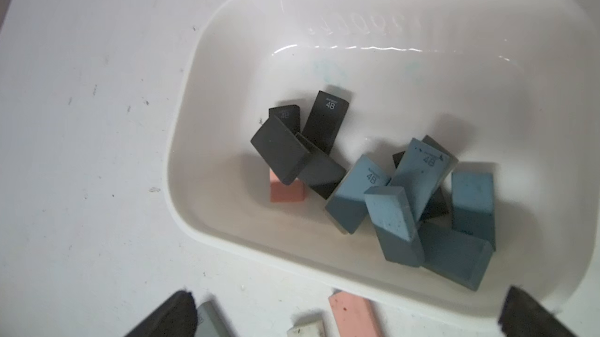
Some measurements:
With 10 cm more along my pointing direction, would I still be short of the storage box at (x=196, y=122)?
Yes.

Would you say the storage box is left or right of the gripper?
left

